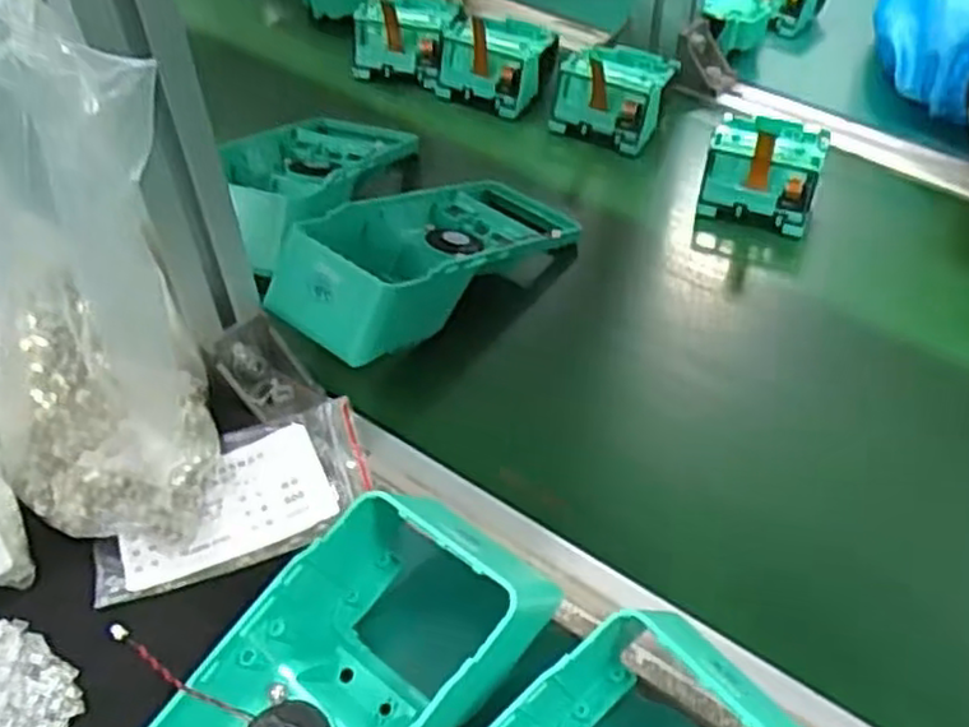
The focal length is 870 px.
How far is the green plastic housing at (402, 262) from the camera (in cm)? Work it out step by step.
Edge pixels: (274, 317), (549, 206)
Real span ≈ 17.5 cm
Span in the image = √((549 − 274)² + (317 − 206)²) = 297 px
Depth = focal length × real span / span in the image = 870 × 17.5 / 297 = 51.3 cm
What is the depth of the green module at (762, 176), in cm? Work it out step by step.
Edge pixels: (706, 159), (818, 185)
Real span ≈ 7.8 cm
Span in the image = √((818 − 706)² + (185 − 159)²) = 115 px
Depth = focal length × real span / span in the image = 870 × 7.8 / 115 = 59.0 cm
